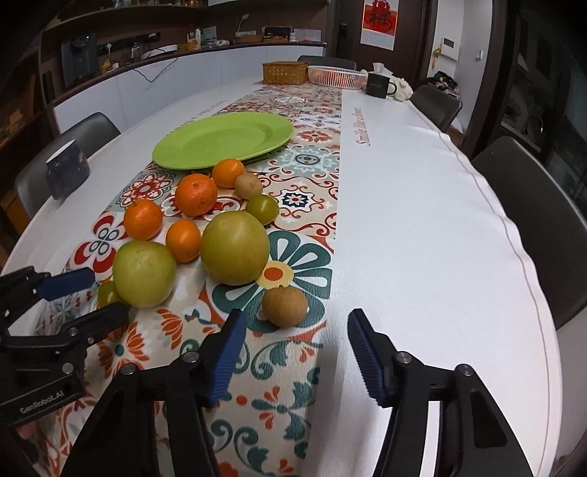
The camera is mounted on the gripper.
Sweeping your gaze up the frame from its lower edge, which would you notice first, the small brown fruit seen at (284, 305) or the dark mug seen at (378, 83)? The small brown fruit.
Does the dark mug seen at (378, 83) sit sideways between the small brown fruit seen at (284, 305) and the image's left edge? No.
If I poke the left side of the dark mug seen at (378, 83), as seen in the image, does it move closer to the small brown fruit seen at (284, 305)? No.
